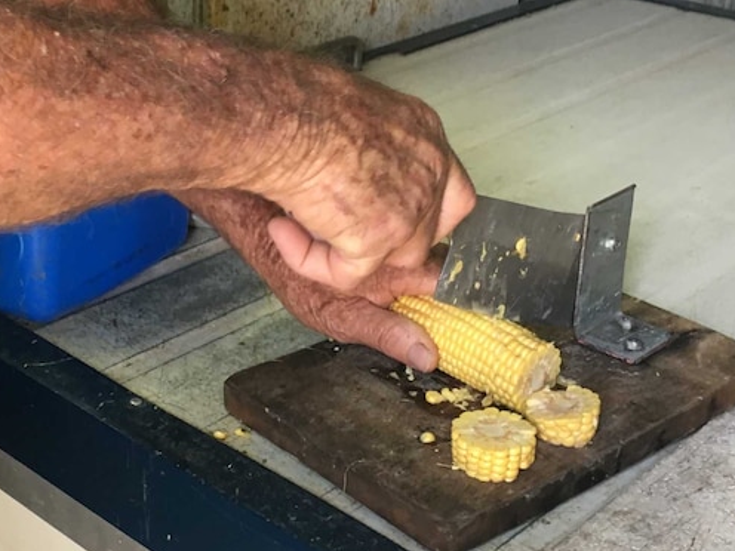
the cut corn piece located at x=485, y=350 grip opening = 45 mm.
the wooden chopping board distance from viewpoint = 1060 mm.
